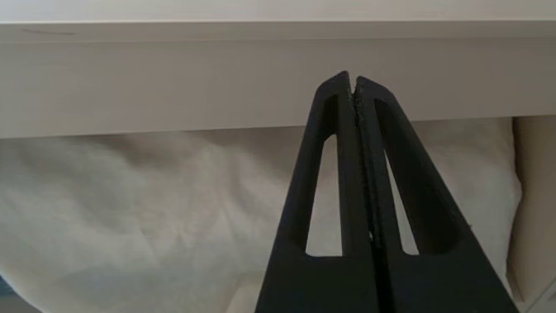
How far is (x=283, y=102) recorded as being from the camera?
1.245 feet

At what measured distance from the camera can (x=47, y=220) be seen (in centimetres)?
64.2

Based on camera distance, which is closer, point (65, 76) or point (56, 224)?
point (65, 76)

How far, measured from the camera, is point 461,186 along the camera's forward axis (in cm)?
67.8

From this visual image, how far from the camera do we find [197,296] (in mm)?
713

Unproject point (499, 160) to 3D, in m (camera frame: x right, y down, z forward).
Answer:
(0.294, 0.005, 0.699)

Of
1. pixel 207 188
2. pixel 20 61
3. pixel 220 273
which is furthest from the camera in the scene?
pixel 220 273

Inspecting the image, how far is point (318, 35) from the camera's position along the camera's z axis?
1.099 ft

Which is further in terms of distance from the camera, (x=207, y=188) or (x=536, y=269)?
(x=536, y=269)

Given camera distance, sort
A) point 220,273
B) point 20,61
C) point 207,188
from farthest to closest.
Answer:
point 220,273 → point 207,188 → point 20,61

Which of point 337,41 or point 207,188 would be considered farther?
point 207,188

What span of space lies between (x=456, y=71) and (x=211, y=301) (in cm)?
47.1

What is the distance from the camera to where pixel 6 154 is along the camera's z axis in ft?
2.069

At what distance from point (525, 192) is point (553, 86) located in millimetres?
368

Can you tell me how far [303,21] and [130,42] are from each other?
0.106 metres

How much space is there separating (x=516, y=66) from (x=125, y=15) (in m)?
0.270

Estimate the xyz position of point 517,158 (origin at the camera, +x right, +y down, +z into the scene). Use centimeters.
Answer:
(33.7, 0.3, 73.9)

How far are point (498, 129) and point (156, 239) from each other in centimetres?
46.2

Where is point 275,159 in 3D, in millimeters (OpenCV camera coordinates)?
(-2, 2, 629)

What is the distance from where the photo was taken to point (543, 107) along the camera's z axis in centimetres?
42.1

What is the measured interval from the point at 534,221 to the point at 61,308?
611 millimetres

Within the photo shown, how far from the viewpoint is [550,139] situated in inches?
26.24

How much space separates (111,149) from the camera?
64.0 centimetres
